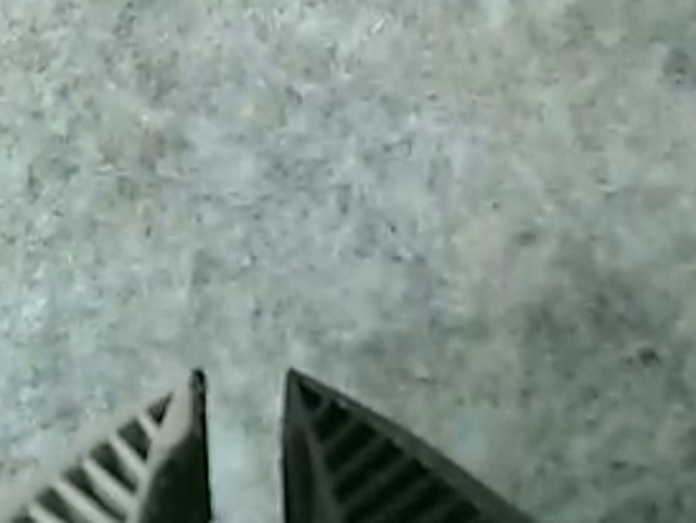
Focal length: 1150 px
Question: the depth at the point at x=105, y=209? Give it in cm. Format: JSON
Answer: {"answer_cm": 17.0}

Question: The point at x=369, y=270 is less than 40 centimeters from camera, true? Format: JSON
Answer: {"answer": true}

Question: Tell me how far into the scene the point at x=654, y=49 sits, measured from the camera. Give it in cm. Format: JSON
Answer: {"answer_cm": 15.3}

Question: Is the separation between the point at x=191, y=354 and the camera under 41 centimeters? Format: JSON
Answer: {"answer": true}

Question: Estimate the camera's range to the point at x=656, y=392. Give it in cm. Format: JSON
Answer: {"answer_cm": 14.8}

